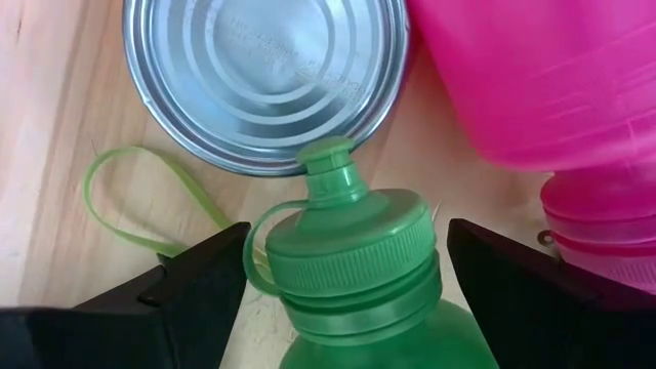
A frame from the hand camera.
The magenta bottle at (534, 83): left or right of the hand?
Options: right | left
right

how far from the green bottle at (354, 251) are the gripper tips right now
0.02 metres

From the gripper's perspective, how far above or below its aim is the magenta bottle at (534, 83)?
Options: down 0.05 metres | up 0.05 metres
up 0.05 metres

